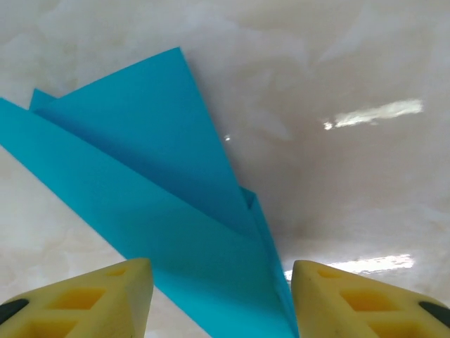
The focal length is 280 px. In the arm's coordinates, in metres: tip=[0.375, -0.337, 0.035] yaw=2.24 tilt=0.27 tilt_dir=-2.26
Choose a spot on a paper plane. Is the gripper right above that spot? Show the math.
Paper plane: pixel (162, 183)
Going straight down, the gripper lands at: (224, 257)
Error right in the image ~ -0.023 m
Error up in the image ~ 0.027 m
Image right, in the arm's axes = (cos(yaw), sin(yaw)) = (cos(2.24), sin(2.24)) = (-0.620, 0.784)
Image up, in the arm's axes = (-sin(yaw), cos(yaw)) = (-0.784, -0.620)
Move = error right * image right + error up * image up = -0.023 * (-0.620, 0.784) + 0.027 * (-0.784, -0.620) = (-0.007, -0.035) m
Goal = tip + move = (0.375, -0.337) + (-0.007, -0.035) = (0.368, -0.372) m
Distance to move = sqrt((-0.007)**2 + (-0.035)**2) = 0.036 m
Lined up (within 0.02 m)? 0.036 >= 0.02, so no
